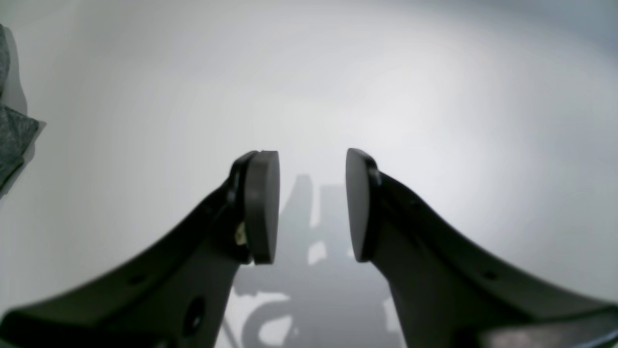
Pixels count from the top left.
Q: How far are the surface at x=43, y=153 and the surface at x=34, y=144 from each other?
A: 15 mm
Q: How far are the surface at x=580, y=48 and the surface at x=245, y=33 from each other?
A: 396 mm
Q: What distance is there between the surface at x=75, y=20 and the surface at x=353, y=272?
A: 391 mm
Q: For this image, determine the depth of the surface at x=353, y=272.
A: 213 mm
Q: How far is the surface at x=580, y=48 from where the picture was taken?
A: 312 mm
Q: Assess if the surface at x=43, y=153 is at a larger distance from the camera than the surface at x=66, y=15.
A: no
Q: quick check: the surface at x=34, y=144 or the surface at x=75, y=20 closer to cam?
A: the surface at x=34, y=144
